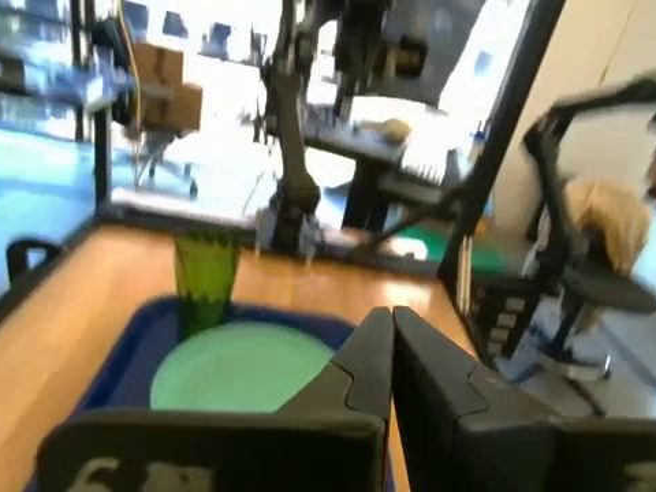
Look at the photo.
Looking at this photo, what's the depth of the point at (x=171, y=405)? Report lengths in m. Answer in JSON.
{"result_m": 0.54}

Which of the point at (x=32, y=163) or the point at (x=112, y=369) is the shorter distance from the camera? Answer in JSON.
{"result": "point at (x=112, y=369)"}

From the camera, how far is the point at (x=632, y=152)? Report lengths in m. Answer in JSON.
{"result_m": 3.08}

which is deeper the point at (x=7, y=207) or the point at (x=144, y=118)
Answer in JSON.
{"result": "point at (x=144, y=118)"}

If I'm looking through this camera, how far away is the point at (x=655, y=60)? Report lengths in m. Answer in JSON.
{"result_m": 2.93}

